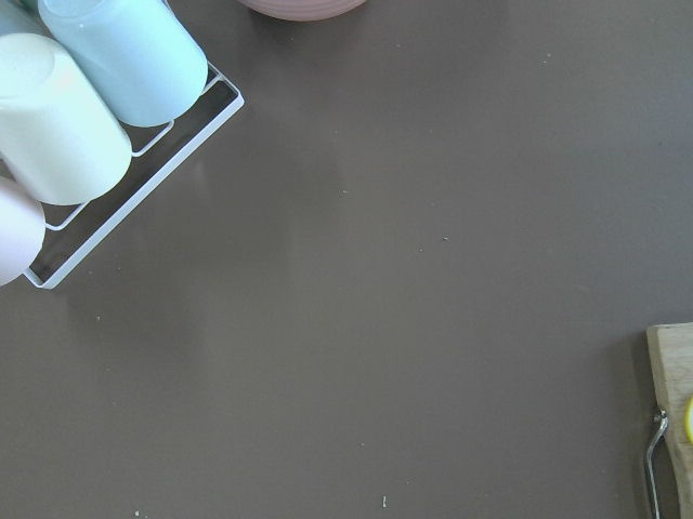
Question: please estimate depth for the spot at pixel (x=386, y=22)
Options: 438 mm | 295 mm
Answer: 438 mm

Question: What's the 3D distance the spot at pixel (x=386, y=22) to the cup rack located at (x=154, y=186)?
Options: 469 mm | 244 mm
Answer: 244 mm

Question: Compute the norm of the vector from the spot at pixel (x=553, y=27) to the spot at pixel (x=392, y=383).
Options: 333 mm | 153 mm | 70 mm | 725 mm
Answer: 333 mm

Question: Give me the range from the camera to the cup rack located at (x=154, y=186).
Options: 418 mm | 602 mm | 290 mm
Answer: 418 mm

Question: What distance separates the spot at pixel (x=220, y=380) from the camera?
Options: 228 mm | 395 mm
Answer: 395 mm

